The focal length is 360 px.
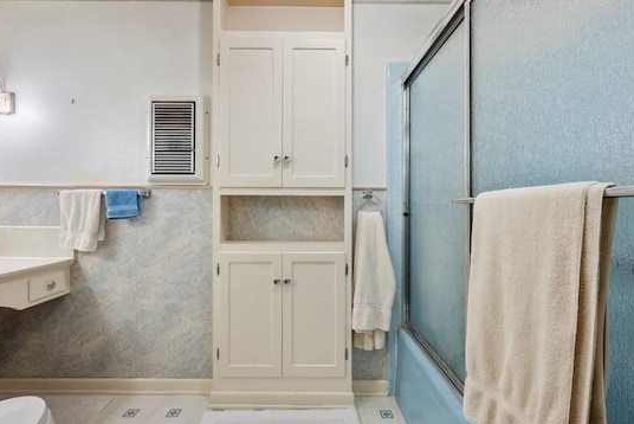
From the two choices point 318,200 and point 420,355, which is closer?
point 420,355

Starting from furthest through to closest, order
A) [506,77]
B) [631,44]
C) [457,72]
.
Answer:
[457,72]
[506,77]
[631,44]

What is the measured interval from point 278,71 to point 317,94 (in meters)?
0.23

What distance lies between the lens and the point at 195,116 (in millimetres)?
1982

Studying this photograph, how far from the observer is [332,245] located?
1932 millimetres

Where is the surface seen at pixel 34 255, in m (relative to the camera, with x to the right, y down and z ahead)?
(-1.59, 0.24, 2.02)

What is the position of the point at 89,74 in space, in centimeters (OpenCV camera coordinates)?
(-130, -79, 202)

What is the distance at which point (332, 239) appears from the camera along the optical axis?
210 cm

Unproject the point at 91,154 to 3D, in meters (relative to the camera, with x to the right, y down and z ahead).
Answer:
(-1.29, -0.33, 2.03)

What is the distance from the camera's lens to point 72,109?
2024mm

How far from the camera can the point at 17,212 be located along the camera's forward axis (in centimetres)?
201

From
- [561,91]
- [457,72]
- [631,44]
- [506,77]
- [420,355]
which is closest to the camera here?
[631,44]

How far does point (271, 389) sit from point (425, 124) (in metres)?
1.55

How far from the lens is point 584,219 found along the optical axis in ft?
2.00

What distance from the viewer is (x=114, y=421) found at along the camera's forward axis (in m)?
1.79

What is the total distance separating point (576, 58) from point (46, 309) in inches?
102

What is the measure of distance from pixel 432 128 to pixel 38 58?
2.21 m

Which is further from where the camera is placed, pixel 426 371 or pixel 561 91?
pixel 426 371

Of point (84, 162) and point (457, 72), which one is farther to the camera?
point (84, 162)

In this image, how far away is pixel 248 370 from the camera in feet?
6.13

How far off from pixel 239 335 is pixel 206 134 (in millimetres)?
1115

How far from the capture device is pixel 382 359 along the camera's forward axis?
6.72ft

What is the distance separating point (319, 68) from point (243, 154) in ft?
2.00
